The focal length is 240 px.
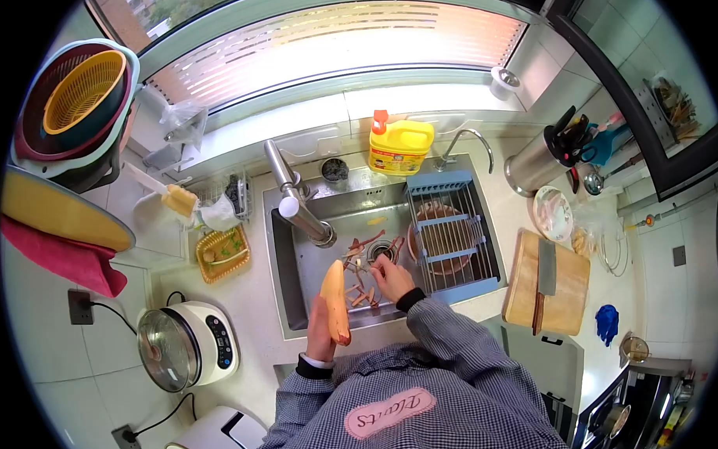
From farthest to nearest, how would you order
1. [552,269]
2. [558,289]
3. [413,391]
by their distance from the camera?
1. [552,269]
2. [558,289]
3. [413,391]

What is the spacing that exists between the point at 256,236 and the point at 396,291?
0.433 metres

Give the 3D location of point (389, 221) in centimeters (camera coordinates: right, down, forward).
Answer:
(11.0, -1.0, 86.5)

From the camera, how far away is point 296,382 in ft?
1.142

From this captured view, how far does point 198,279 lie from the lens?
23.97 inches

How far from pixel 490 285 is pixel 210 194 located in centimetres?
90.0

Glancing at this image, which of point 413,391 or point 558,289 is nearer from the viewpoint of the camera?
point 413,391

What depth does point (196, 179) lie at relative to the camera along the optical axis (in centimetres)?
64.2

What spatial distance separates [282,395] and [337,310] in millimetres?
212

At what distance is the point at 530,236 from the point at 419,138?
476 mm

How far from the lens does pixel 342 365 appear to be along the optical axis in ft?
1.606

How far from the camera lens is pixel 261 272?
635 mm

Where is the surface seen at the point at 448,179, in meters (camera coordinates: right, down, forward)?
(0.279, -0.144, 0.707)

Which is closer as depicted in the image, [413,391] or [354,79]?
[413,391]

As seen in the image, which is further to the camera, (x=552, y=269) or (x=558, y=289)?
(x=552, y=269)

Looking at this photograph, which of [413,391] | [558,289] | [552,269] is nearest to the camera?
[413,391]

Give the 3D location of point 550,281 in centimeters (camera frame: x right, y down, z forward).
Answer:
(67.6, 19.6, 63.5)

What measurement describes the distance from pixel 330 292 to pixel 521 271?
566 millimetres

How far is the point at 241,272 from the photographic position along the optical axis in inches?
24.68

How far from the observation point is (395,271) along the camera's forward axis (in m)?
0.497

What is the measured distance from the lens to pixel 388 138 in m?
0.520

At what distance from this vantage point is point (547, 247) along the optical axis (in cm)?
63.7

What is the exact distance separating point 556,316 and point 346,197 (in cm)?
82.4
